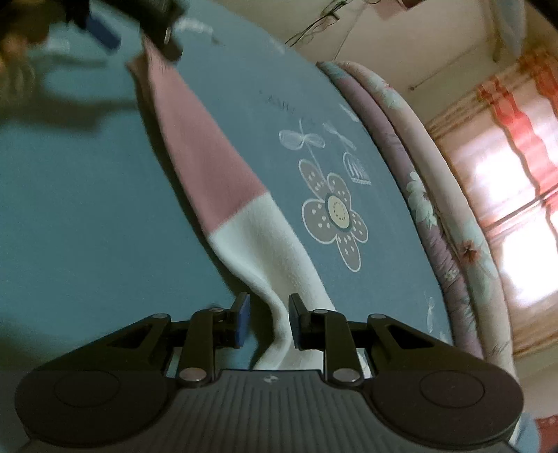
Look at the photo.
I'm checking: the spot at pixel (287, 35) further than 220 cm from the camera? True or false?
false

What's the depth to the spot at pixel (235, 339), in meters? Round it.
around 0.09 m

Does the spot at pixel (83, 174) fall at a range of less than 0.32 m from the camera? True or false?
true

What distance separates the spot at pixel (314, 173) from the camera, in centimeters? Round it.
around 37 cm

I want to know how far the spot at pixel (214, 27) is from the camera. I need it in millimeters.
around 407 mm

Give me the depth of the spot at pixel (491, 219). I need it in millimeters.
around 1516 mm

